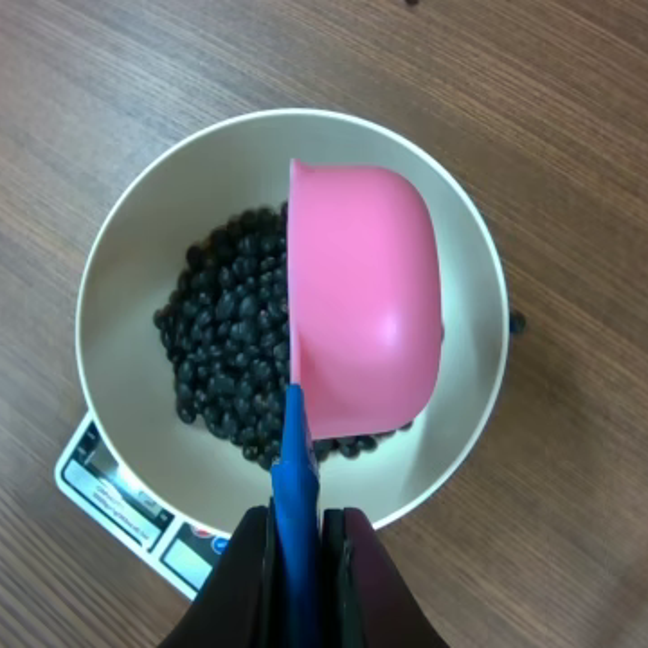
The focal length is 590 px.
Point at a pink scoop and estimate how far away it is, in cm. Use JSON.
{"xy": [364, 297], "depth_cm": 13.0}
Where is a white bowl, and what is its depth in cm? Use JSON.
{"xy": [216, 177], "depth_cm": 25.8}
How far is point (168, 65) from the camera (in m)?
0.354
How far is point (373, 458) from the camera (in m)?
0.265
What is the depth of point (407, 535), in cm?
30.6
